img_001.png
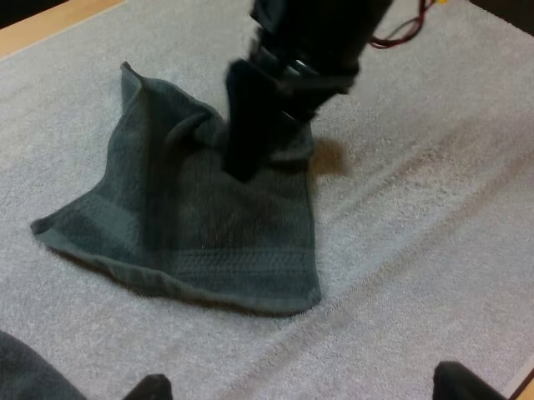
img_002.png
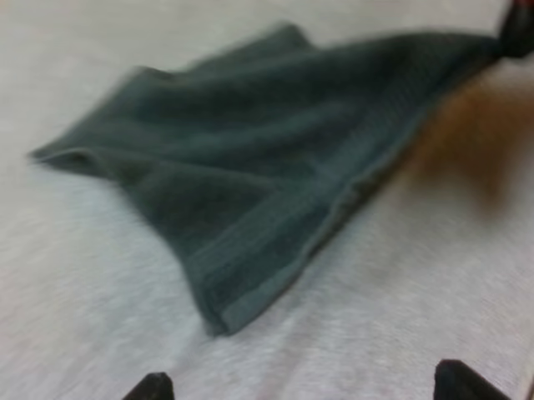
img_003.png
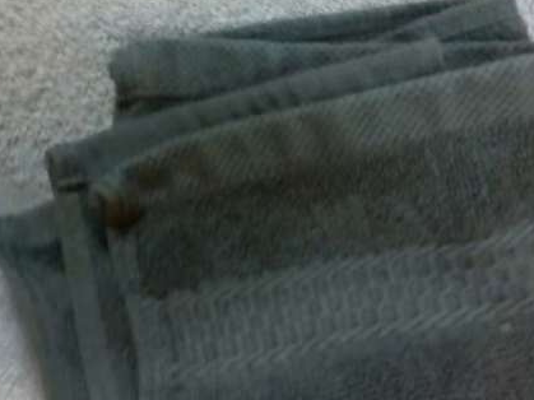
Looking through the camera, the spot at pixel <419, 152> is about 9.2 inches away.
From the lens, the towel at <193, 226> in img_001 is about 17.3 inches away.
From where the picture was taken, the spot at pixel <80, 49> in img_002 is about 17.9 inches away.
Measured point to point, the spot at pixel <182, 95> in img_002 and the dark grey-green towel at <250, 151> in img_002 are 3.0 inches apart.
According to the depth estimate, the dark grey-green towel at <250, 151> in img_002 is 15.1 inches from the camera.
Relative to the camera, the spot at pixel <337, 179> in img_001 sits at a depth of 18.7 inches.
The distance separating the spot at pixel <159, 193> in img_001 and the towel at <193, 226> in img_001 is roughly 1.8 inches.
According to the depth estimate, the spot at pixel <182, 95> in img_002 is 15.9 inches from the camera.
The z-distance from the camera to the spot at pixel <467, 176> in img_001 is 18.8 inches.
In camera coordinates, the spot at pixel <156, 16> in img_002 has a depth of 18.3 inches.
